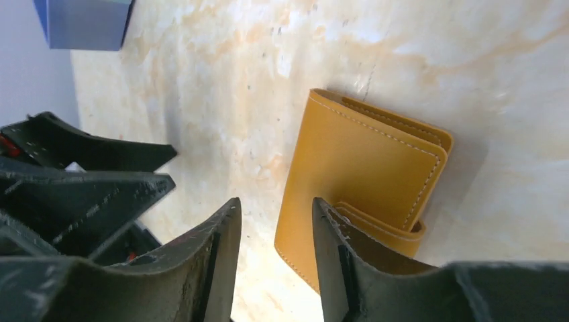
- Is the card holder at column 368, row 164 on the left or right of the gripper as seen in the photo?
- right
